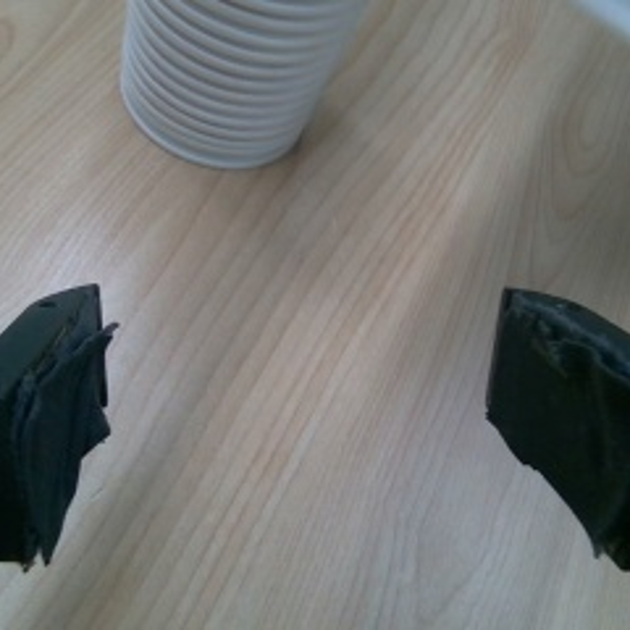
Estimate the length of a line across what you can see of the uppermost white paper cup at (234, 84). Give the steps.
Physical span ≈ 7.0 cm
Edges: (122, 84), (324, 84)
Span in pixels = 324 - 122 = 202 px
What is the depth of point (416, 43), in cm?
26.5
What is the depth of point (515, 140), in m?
0.25
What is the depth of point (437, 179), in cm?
23.0
